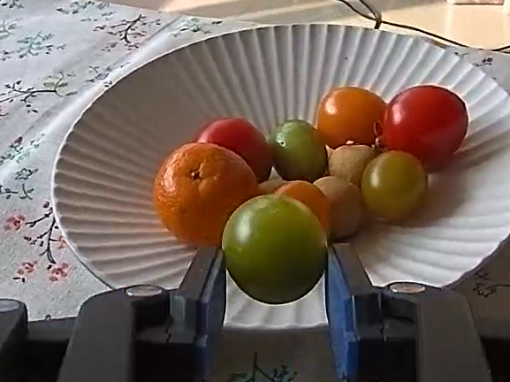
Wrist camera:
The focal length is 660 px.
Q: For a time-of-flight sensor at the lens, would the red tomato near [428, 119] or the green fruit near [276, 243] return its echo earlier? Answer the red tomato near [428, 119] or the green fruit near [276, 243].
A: The green fruit.
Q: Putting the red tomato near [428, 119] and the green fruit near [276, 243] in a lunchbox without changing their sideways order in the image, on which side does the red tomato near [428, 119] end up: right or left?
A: Right.
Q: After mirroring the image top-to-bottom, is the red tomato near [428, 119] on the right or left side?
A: Right.
